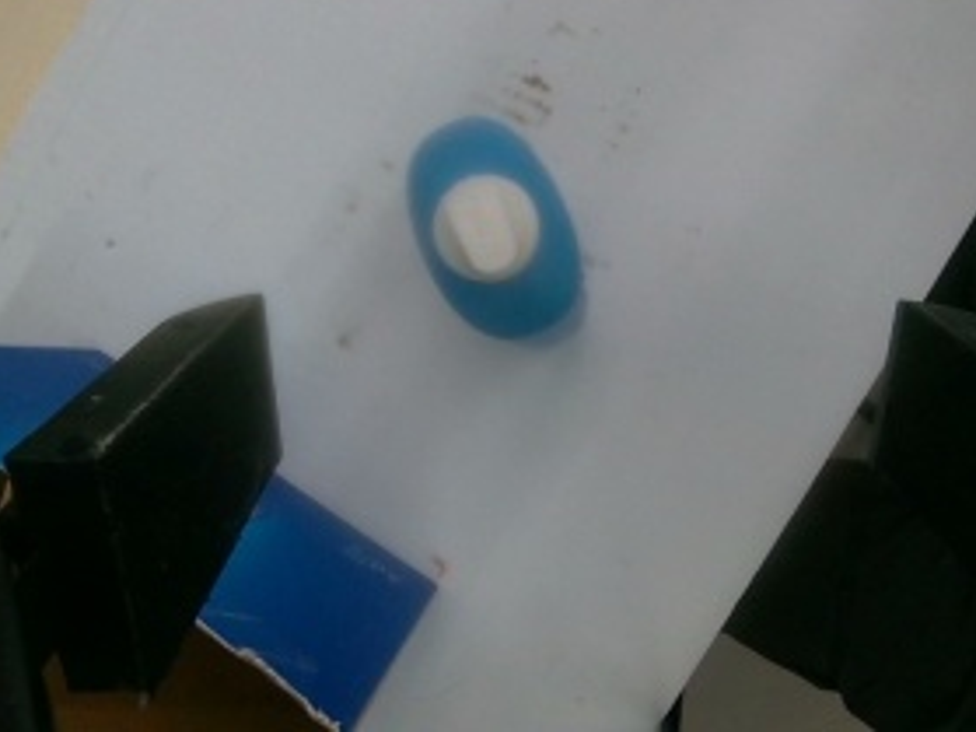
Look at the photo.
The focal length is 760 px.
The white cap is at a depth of 23 centimeters.
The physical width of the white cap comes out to 3 centimeters.
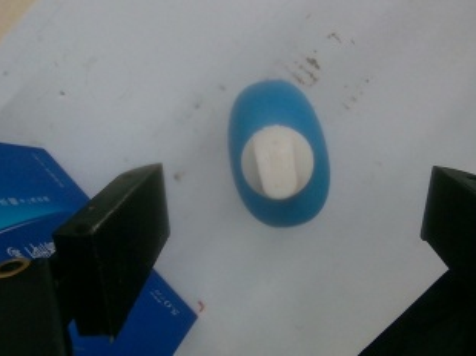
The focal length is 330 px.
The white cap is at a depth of 14 centimeters.
